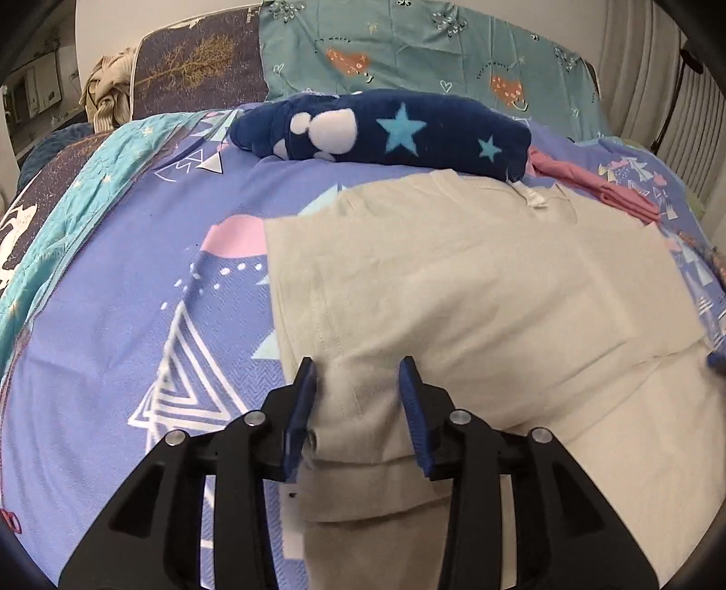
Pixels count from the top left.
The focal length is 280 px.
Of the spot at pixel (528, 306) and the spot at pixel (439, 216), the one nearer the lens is the spot at pixel (528, 306).
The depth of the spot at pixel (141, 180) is twenty-nine centimetres.
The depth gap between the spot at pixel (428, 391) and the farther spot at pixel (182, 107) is fifty-five centimetres.
